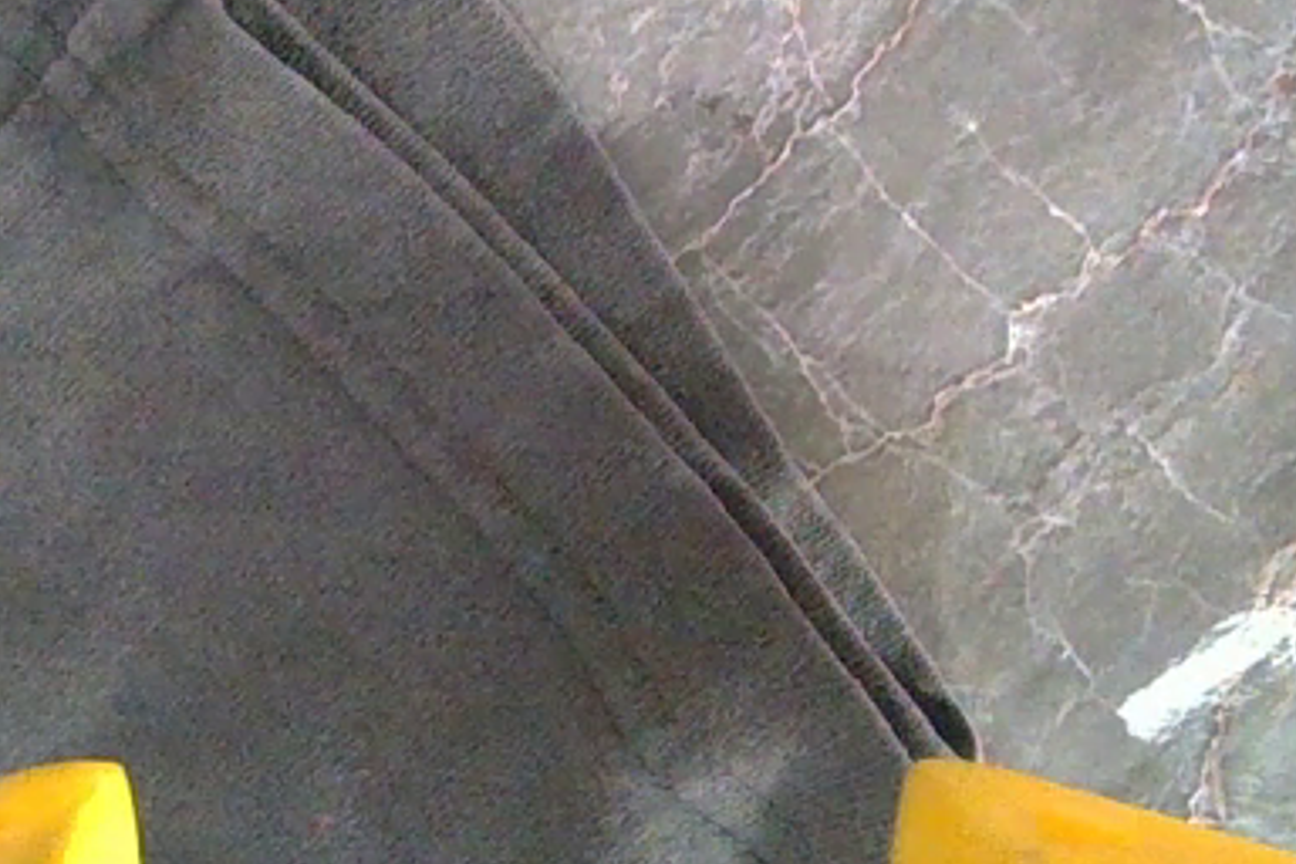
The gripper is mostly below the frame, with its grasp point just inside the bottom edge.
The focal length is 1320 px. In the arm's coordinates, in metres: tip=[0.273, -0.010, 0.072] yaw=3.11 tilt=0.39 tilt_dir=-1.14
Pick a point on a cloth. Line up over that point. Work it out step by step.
Cloth: pixel (207, 389)
Where the gripper would land: (603, 590)
Gap right in the image ≈ -0.049 m
Gap up in the image ≈ 0.020 m
Image right, in the arm's axes = (cos(yaw), sin(yaw)) = (cos(3.11), sin(3.11)) = (-1.000, 0.032)
Image up, in the arm's axes = (-sin(yaw), cos(yaw)) = (-0.032, -1.000)
Move = gap right × image right + gap up × image up = -0.049 × (-1.000, 0.032) + 0.020 × (-0.032, -1.000) = (0.048, -0.022) m
Target = tip + move = (0.273, -0.010) + (0.048, -0.022) = (0.321, -0.032) m
Length of the move = √(0.048² + (-0.022)²) = 0.053 m
Lined up already (within 0.02 m)? 0.053 ≥ 0.02, so no
